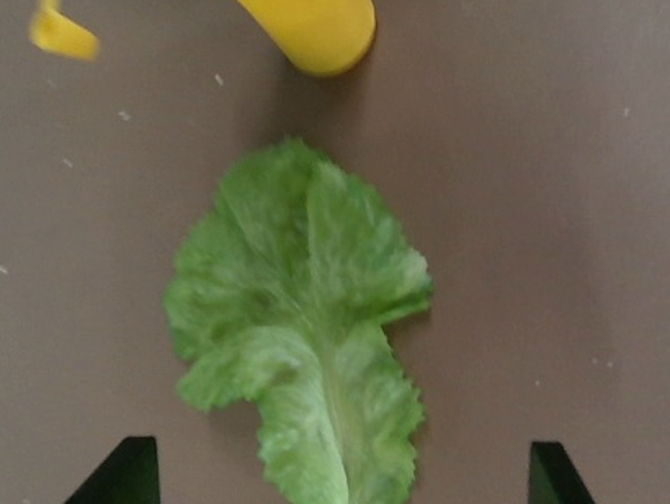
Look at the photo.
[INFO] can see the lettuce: yes
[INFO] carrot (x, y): not in view
